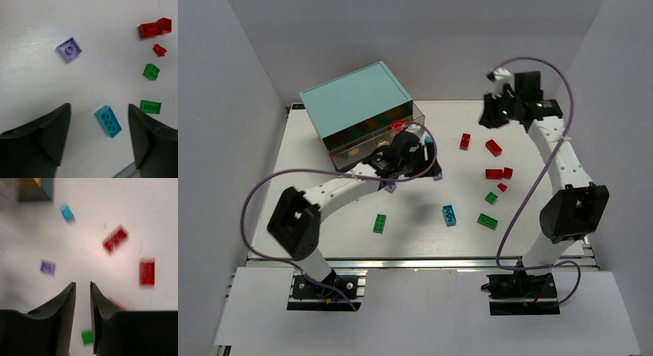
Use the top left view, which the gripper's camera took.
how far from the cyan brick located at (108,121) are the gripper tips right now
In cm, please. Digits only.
16.6
